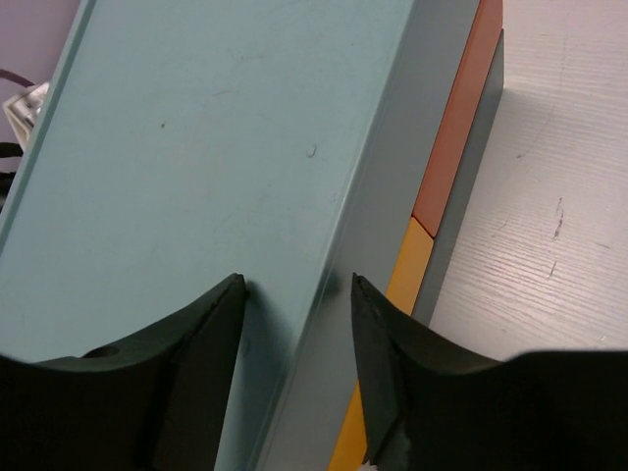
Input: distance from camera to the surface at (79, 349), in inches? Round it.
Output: roughly 7 inches
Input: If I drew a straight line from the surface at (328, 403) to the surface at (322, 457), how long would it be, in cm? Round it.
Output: roughly 3 centimeters
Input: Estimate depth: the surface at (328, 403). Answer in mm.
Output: roughly 171 millimeters
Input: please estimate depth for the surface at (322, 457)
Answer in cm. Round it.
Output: roughly 18 centimeters
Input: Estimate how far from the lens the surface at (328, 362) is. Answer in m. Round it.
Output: roughly 0.16 meters
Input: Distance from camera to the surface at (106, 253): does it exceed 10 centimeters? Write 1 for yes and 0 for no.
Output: 1
